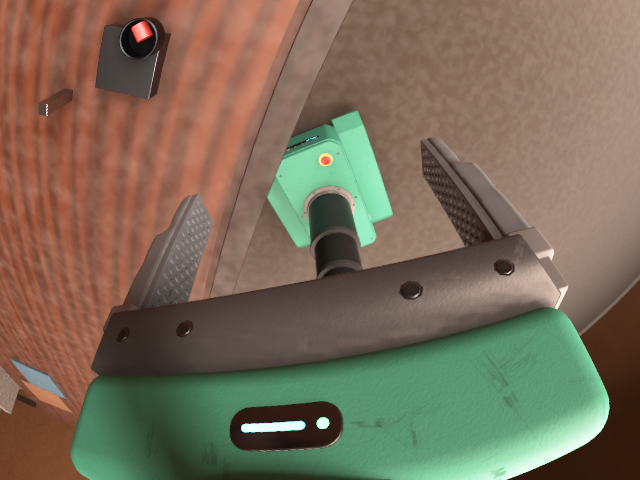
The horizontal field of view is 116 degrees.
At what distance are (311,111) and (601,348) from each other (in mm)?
4255

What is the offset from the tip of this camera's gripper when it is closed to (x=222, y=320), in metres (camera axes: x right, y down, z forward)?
(-0.016, 0.046, -0.085)

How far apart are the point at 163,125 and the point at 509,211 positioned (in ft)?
1.583

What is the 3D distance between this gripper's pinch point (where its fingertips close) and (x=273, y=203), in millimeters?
1158

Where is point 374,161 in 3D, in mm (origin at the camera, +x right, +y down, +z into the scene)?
(212, -305, 1189)

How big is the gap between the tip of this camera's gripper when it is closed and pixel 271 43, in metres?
0.325

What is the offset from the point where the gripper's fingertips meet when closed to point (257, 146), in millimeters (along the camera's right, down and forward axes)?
(-90, -115, 310)

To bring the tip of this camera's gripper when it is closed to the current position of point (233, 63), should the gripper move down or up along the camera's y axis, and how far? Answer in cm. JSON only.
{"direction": "up", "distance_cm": 21.6}

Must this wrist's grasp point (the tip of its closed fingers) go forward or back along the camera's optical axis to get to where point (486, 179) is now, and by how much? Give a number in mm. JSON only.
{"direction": "back", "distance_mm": 48}

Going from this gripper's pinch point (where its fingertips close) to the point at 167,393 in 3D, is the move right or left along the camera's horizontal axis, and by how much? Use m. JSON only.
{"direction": "left", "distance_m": 0.025}

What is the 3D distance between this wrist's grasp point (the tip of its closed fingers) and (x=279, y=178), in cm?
96.9

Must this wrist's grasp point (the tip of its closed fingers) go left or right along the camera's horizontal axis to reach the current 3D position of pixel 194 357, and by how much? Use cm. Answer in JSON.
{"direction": "left", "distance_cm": 2.1}

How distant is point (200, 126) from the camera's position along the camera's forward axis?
43.4 centimetres

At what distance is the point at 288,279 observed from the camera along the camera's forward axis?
1785 mm

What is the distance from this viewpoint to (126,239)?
562 millimetres

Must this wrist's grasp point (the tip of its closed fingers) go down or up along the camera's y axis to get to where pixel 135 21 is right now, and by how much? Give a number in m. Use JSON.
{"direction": "up", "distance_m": 0.244}

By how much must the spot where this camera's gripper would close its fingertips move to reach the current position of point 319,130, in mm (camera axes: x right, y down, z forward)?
(3, -369, 948)

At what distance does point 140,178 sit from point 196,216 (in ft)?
1.409

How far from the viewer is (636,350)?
216.8 centimetres

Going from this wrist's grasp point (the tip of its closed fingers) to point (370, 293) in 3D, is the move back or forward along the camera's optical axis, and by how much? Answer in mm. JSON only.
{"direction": "back", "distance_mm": 88}
